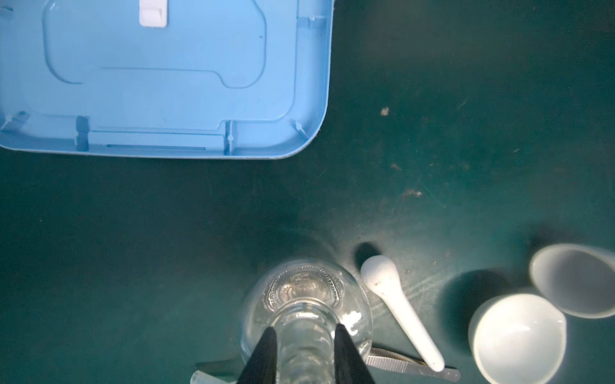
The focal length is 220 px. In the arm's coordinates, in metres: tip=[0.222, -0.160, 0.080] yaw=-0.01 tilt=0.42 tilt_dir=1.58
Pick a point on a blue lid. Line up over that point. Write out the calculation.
Blue lid: pixel (212, 85)
Going straight down, the gripper lands at: (301, 277)
Gap right in the picture ~ -0.060 m
Gap up in the picture ~ 0.127 m
Picture right, in the arm's axes = (cos(yaw), sin(yaw)) = (cos(-0.01), sin(-0.01)) = (1.000, -0.010)
Picture up, in the arm's axes = (-sin(yaw), cos(yaw)) = (0.010, 1.000)
Move = gap right * picture right + gap up * picture up = -0.060 * (1.000, -0.010) + 0.127 * (0.010, 1.000) = (-0.059, 0.128) m
Target = tip + move = (0.222, -0.160) + (-0.059, 0.128) = (0.163, -0.032) m
Length of the move = sqrt((-0.059)**2 + 0.128**2) = 0.141 m
Already lined up (within 0.02 m)? 0.141 >= 0.02, so no
